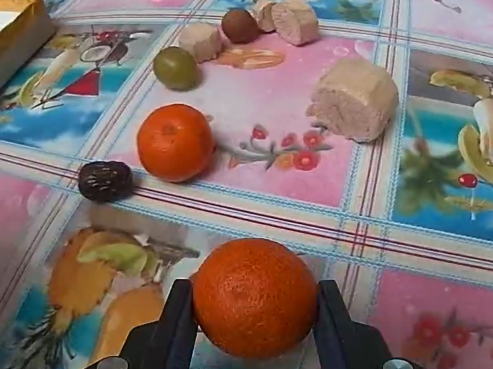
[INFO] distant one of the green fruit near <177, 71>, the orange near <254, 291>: The green fruit
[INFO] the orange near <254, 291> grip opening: 3 centimeters
